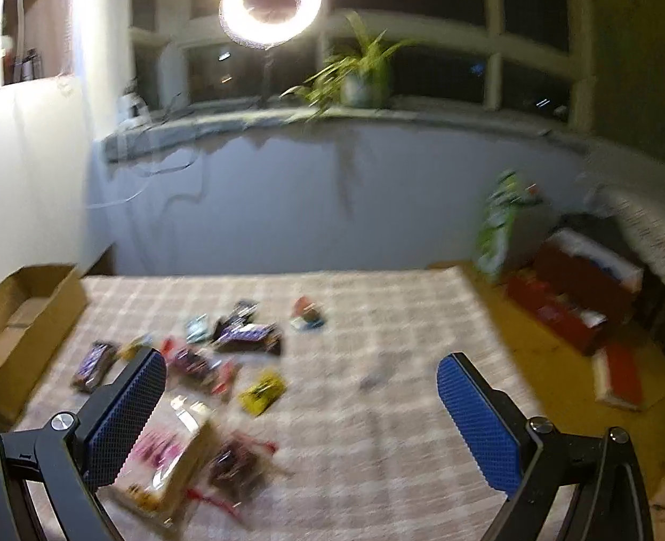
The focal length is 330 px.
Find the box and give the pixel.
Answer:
[9, 339]

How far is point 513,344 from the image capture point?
0.703m

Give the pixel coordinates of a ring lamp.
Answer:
(271, 2)

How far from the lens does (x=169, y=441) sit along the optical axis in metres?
0.218

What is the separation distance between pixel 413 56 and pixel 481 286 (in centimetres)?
114.9

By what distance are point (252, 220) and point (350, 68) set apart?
48.4cm

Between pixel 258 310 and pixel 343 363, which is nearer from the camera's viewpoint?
pixel 343 363

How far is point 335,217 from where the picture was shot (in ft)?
2.921

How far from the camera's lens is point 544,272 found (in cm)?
75.6

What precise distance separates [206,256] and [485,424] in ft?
3.075

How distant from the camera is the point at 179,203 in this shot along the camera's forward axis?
0.826 m

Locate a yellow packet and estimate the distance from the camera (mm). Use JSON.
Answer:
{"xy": [263, 392], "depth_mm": 300}

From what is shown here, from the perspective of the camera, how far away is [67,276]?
1.151 feet

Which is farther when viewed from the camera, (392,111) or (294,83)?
(294,83)

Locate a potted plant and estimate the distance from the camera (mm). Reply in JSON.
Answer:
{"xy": [359, 72], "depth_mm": 703}

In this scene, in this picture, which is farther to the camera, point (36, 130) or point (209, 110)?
point (209, 110)

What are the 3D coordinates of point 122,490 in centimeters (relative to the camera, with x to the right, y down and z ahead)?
(-15.3, 17.1, 16.9)

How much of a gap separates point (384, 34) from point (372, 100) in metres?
0.854

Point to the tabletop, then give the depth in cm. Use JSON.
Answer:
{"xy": [377, 483], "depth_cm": 22.8}

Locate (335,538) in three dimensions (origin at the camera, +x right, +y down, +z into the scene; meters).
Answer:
(0.008, 0.200, 0.186)

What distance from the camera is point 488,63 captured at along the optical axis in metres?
1.329

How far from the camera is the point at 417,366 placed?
0.341 metres
